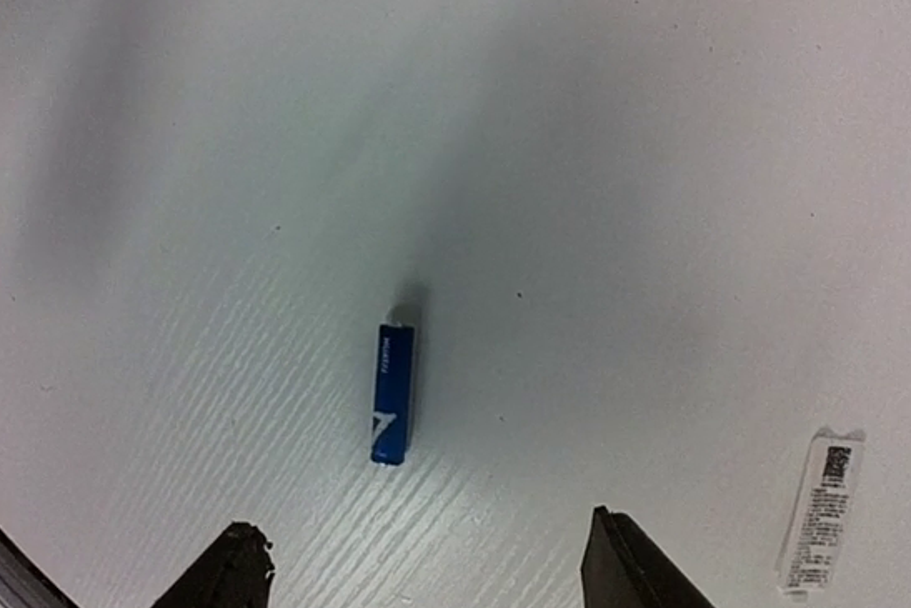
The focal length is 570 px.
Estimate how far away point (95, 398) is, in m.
0.185
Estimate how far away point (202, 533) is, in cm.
17.9
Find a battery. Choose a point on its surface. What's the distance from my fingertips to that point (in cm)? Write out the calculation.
Where the fingertips would meet: pixel (425, 553), depth ≈ 9.3 cm
Battery: pixel (392, 393), depth ≈ 16.5 cm
Ahead = object depth − fingertip depth = 16.5 − 9.3 = 7.2 cm
Right of the fingertips ≈ -1.0 cm
Down from the fingertips ≈ -1.3 cm
Distance = √(ahead² + right² + down²) = √(7.2² + (-1.0)² + (-1.3)²) = 7.4 cm
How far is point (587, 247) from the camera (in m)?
0.169
